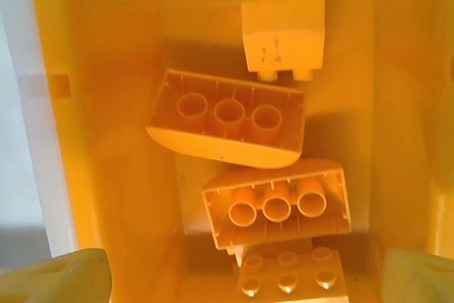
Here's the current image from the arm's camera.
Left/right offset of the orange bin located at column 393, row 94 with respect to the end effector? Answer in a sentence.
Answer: Lining my fingers up with the orange bin takes a sideways move of 5.7 centimeters right.
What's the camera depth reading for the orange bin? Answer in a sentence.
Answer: The image puts the orange bin at a depth of 14.5 centimeters.
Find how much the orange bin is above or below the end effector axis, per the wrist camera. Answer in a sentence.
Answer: The gripper's vertical error to the orange bin, expressed in its own frame, is 2.0 centimeters up.
